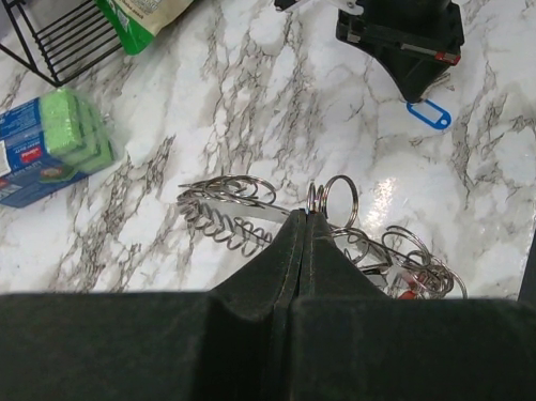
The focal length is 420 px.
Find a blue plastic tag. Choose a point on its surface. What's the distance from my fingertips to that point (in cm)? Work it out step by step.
Where the fingertips would meet: pixel (307, 220), depth: about 14.9 cm
Blue plastic tag: pixel (435, 117), depth: about 41.6 cm
Forward = object depth - fingertip depth = 41.6 - 14.9 = 26.7 cm
Right of the fingertips: about 11.6 cm
Down from the fingertips: about -6.9 cm
Total distance = sqrt(forward^2 + right^2 + down^2) = sqrt(26.7^2 + 11.6^2 + (-6.9)^2) = 29.9 cm
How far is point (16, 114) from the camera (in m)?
0.426
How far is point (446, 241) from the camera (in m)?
0.373
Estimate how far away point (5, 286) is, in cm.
43.4
